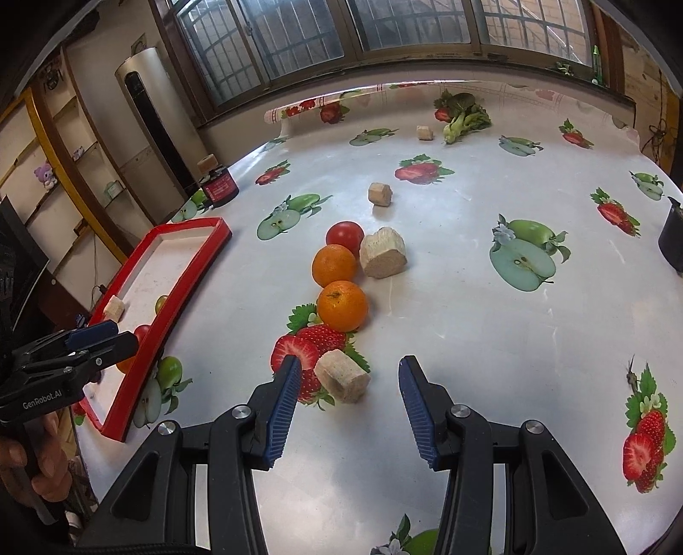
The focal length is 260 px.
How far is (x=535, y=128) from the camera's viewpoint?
32.6cm

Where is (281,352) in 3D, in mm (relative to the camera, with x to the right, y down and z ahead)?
(-51, 44, 190)

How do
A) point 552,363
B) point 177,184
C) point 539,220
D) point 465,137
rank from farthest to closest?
1. point 177,184
2. point 465,137
3. point 539,220
4. point 552,363

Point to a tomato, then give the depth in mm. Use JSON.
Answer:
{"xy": [345, 235], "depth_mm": 212}

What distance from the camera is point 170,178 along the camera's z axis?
1537mm

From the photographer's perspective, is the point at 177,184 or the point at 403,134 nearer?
the point at 403,134

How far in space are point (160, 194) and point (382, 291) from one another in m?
2.319

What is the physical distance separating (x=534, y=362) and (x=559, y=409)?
0.120 ft

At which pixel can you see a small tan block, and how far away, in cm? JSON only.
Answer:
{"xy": [342, 376], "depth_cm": 14.2}

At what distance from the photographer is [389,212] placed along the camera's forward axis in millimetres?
258

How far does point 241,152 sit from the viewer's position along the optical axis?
168.3cm

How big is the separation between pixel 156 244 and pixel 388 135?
1.513ft

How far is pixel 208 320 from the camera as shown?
0.768 ft

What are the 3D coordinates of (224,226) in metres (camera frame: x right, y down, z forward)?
(-0.157, -0.087, 0.301)

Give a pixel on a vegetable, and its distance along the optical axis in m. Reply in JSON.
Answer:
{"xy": [463, 115], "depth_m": 0.346}

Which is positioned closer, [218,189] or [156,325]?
[156,325]

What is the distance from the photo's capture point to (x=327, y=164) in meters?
0.383

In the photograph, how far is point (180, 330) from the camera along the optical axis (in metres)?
0.236

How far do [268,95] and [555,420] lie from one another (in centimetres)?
182.1

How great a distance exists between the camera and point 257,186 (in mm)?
413
